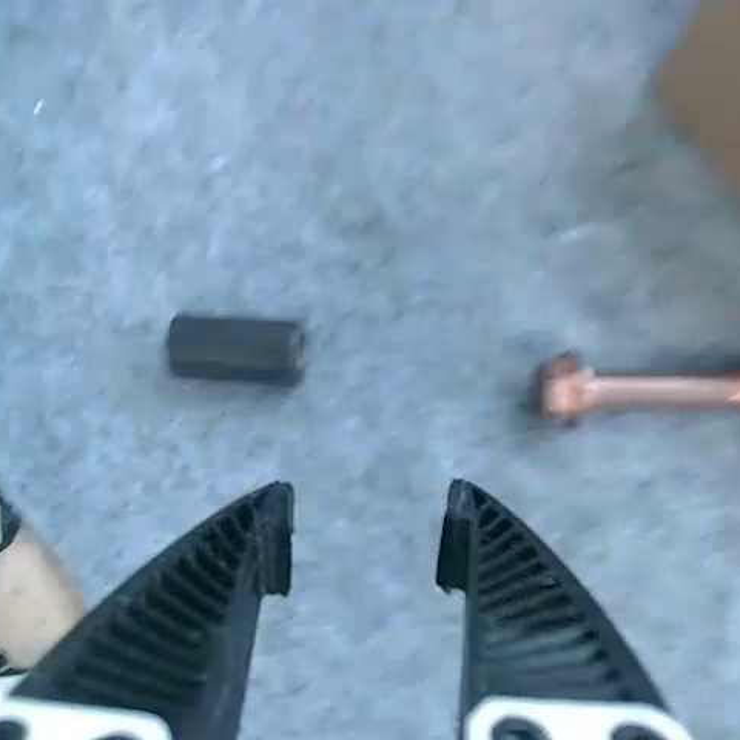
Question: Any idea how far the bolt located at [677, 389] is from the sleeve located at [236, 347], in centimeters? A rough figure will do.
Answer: 11cm

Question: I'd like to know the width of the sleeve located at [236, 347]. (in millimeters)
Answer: 17mm

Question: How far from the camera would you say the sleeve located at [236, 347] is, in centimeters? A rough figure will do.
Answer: 18cm

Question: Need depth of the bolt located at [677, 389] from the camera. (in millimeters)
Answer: 172mm

